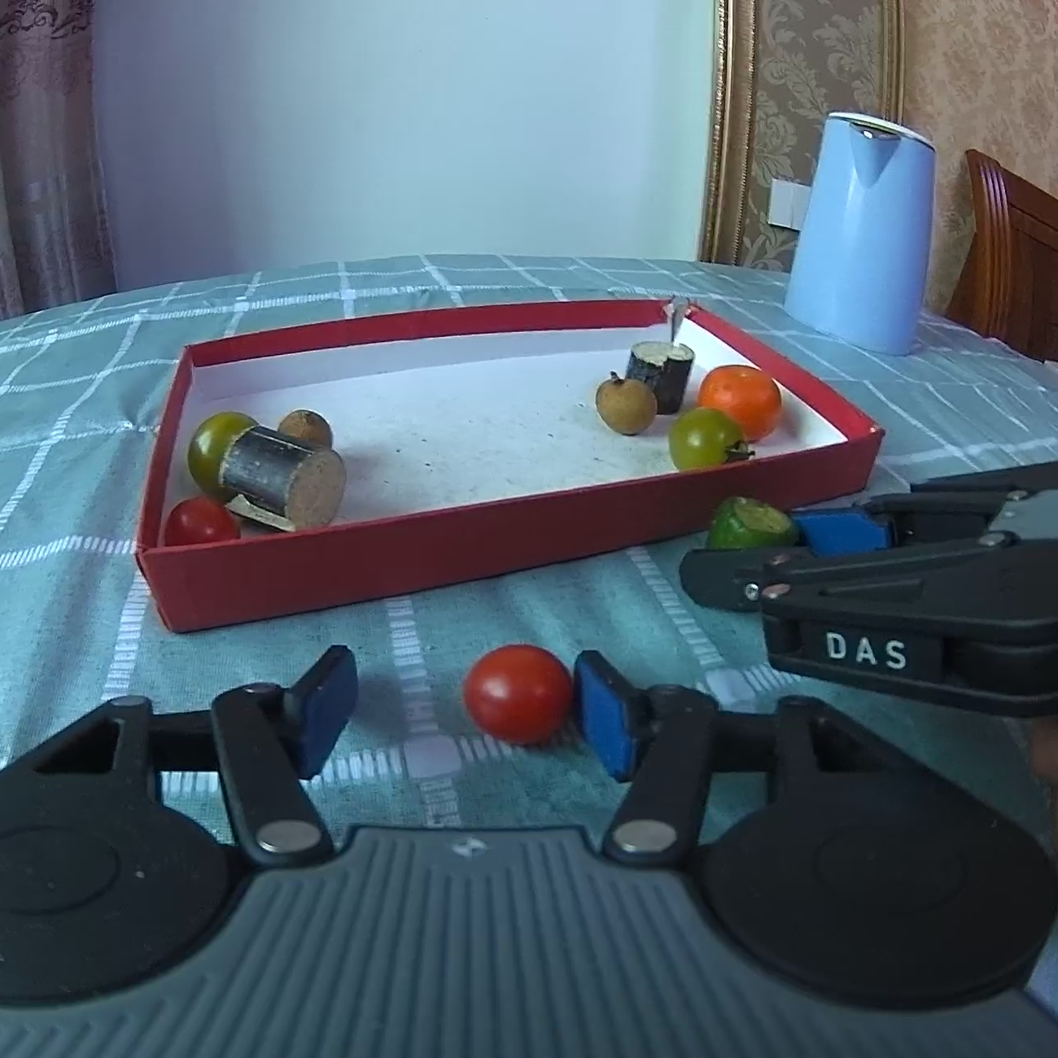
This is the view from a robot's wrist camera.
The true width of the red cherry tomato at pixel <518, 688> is 2.6 cm.
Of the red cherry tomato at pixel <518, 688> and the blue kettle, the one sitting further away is the blue kettle.
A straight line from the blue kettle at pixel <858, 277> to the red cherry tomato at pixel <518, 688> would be 53.9 cm long.
